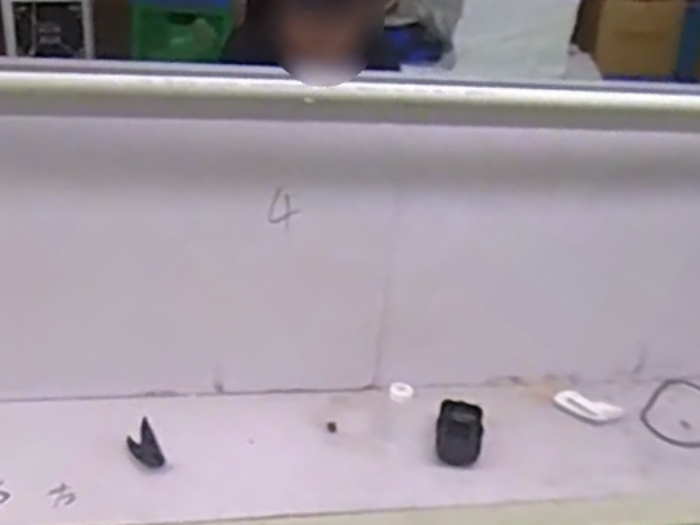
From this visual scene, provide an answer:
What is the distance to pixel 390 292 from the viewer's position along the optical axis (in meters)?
1.092

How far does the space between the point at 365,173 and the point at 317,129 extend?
0.082m

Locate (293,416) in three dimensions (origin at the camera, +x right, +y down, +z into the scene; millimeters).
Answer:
(-67, 181, 1052)

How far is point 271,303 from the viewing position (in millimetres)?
1063

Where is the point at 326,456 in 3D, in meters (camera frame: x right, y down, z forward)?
(-0.026, 0.213, 0.984)

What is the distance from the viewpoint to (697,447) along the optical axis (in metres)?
1.078

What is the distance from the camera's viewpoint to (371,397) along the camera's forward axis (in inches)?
43.70

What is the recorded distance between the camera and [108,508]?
87.7cm

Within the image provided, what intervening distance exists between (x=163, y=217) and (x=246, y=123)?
14.6cm

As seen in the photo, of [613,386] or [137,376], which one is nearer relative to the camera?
[137,376]

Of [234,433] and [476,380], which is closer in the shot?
[234,433]

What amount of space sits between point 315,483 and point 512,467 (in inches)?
8.68

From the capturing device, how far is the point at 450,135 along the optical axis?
39.82 inches

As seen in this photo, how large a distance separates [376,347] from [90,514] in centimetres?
40.5

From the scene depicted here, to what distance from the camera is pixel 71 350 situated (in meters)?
1.040

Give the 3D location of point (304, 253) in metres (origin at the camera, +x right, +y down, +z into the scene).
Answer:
(-0.054, -0.011, 1.048)

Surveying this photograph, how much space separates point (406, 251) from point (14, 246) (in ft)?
1.507

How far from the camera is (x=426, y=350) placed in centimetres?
113.0

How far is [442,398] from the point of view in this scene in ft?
3.572

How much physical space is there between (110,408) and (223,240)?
0.758ft

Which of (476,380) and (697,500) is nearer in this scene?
(697,500)
